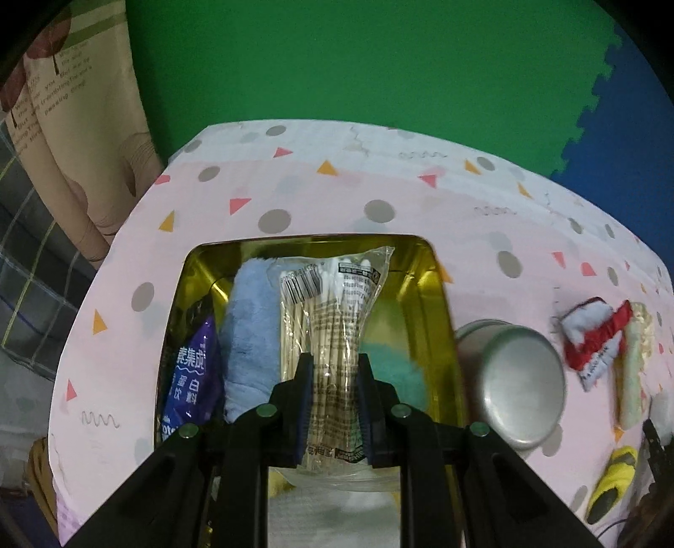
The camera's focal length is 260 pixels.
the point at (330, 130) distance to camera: 32 cm
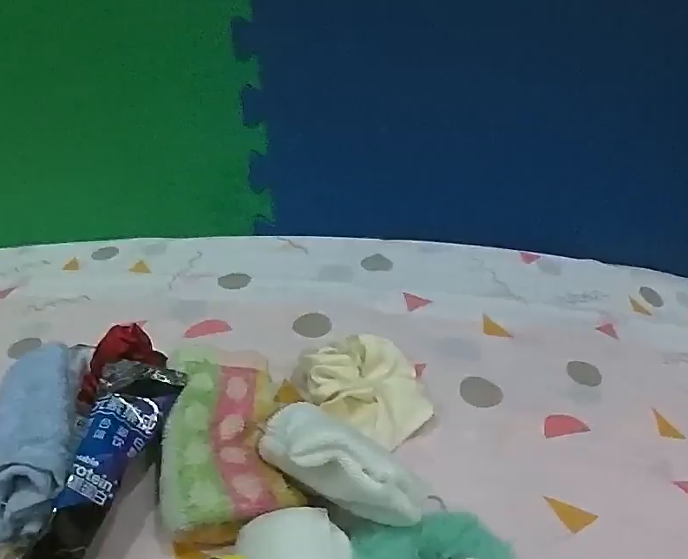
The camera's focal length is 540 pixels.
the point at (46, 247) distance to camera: 58 cm
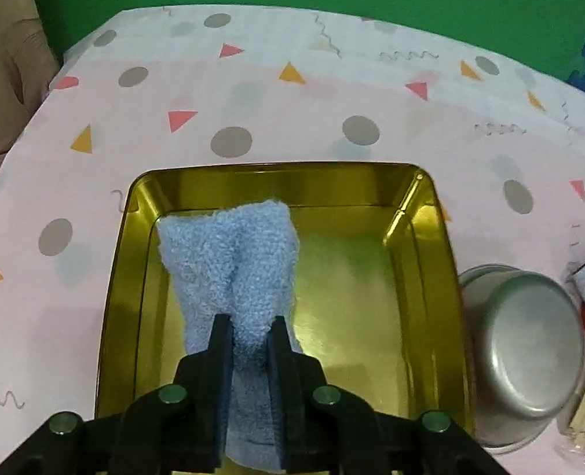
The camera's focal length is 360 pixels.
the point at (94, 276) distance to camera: 21 cm
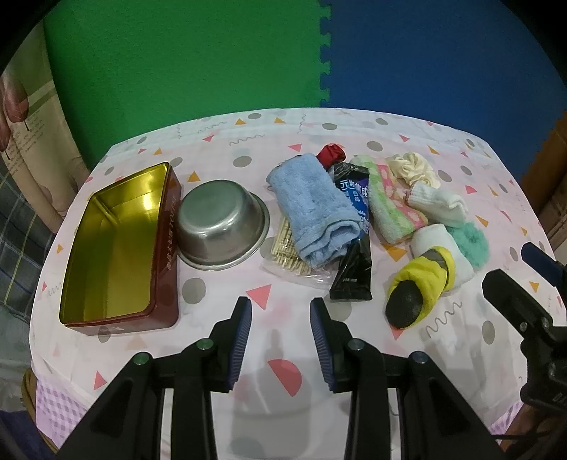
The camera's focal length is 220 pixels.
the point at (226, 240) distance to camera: 23 cm
